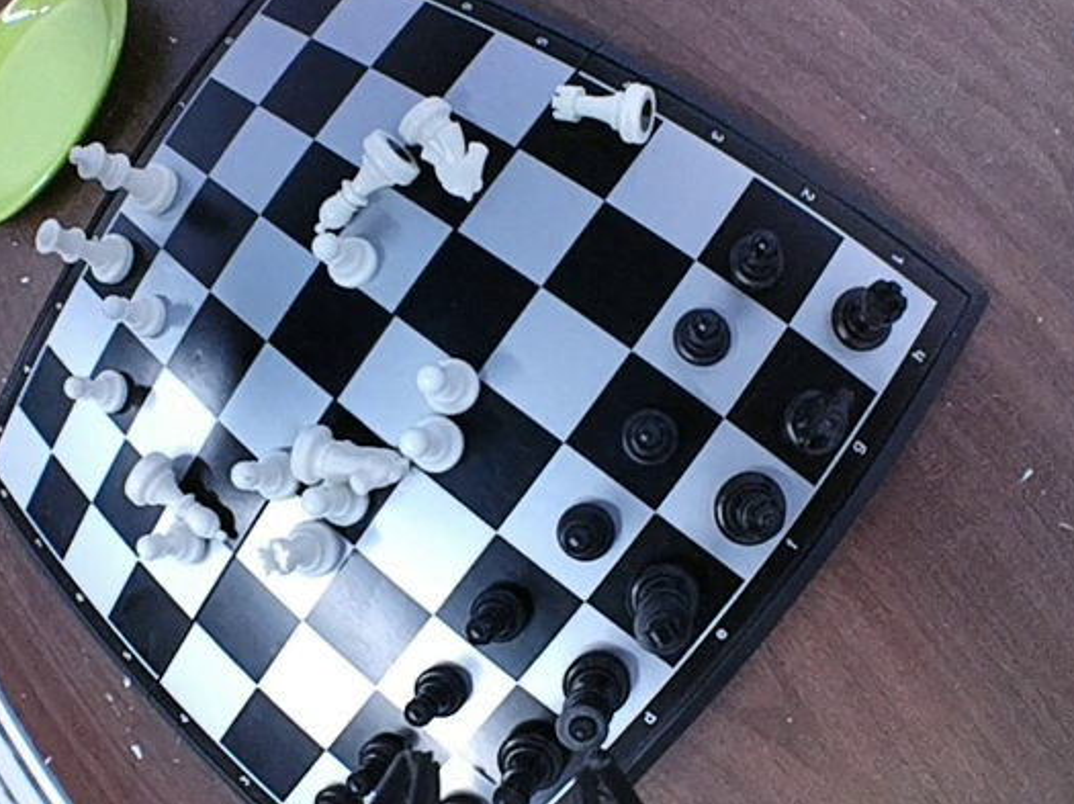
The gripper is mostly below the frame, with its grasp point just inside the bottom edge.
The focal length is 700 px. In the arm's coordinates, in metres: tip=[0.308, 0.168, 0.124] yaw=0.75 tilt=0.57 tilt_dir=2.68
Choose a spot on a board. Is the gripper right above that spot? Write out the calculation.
Board: pixel (553, 281)
Spot straight below the gripper: (582, 641)
Offset right in the image ≈ -0.005 m
Offset up in the image ≈ 0.102 m
Image right, in the arm's axes = (cos(yaw), sin(yaw)) = (cos(0.75), sin(0.75)) = (0.732, 0.682)
Image up, in the arm's axes = (-sin(yaw), cos(yaw)) = (-0.682, 0.732)
Move = offset right · image right + offset up · image up = -0.005 · (0.732, 0.682) + 0.102 · (-0.682, 0.732) = (-0.073, 0.071) m
New position = tip + move = (0.308, 0.168) + (-0.073, 0.071) = (0.235, 0.239) m
Length of the move = √((-0.073)² + 0.071²) = 0.102 m
Lined up (within 0.02 m)? 0.102 ≥ 0.02, so no
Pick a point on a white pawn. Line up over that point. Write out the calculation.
White pawn: pixel (107, 254)
Spot straight below the gripper: (582, 641)
Offset right in the image ≈ -0.167 m
Offset up in the image ≈ 0.129 m
Image right, in the arm's axes = (cos(yaw), sin(yaw)) = (cos(0.75), sin(0.75)) = (0.732, 0.682)
Image up, in the arm's axes = (-sin(yaw), cos(yaw)) = (-0.682, 0.732)
Move = offset right · image right + offset up · image up = -0.167 · (0.732, 0.682) + 0.129 · (-0.682, 0.732) = (-0.210, -0.019) m
New position = tip + move = (0.308, 0.168) + (-0.210, -0.019) = (0.098, 0.149) m
Length of the move = √((-0.210)² + (-0.019)²) = 0.211 m
Lined up before moving (within 0.02 m)? 0.211 ≥ 0.02, so no
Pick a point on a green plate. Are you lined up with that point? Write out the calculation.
Green plate: pixel (35, 76)
Spot straight below the gripper: (582, 641)
Offset right in the image ≈ -0.268 m
Offset up in the image ≈ 0.254 m
Image right, in the arm's axes = (cos(yaw), sin(yaw)) = (cos(0.75), sin(0.75)) = (0.732, 0.682)
Image up, in the arm's axes = (-sin(yaw), cos(yaw)) = (-0.682, 0.732)
Move = offset right · image right + offset up · image up = -0.268 · (0.732, 0.682) + 0.254 · (-0.682, 0.732) = (-0.369, 0.003) m
New position = tip + move = (0.308, 0.168) + (-0.369, 0.003) = (-0.061, 0.171) m
Length of the move = √((-0.369)² + 0.003²) = 0.369 m
Lined up (within 0.02 m)? 0.369 ≥ 0.02, so no
